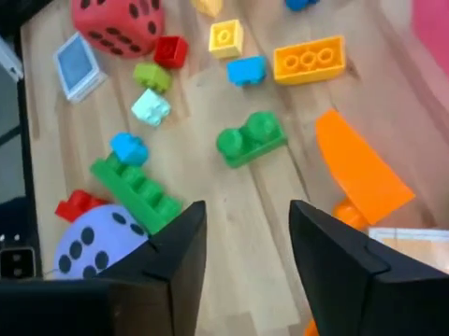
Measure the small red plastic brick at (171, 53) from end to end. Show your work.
Actual size ≈ 3.7 cm
Edges: (171, 36), (171, 67)
Size in the image = 67 - 36 = 31 px
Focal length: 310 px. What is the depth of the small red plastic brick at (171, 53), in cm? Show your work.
Depth = focal length · actual size / size in the image = 310 · 3.7 / 31 = 37.0 cm
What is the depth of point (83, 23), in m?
0.346
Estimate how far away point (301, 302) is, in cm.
26.8
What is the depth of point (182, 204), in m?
0.336
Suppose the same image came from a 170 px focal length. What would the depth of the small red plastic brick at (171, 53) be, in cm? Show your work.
Depth = focal length · actual size / size in the image = 170 · 3.7 / 31 = 20.3 cm
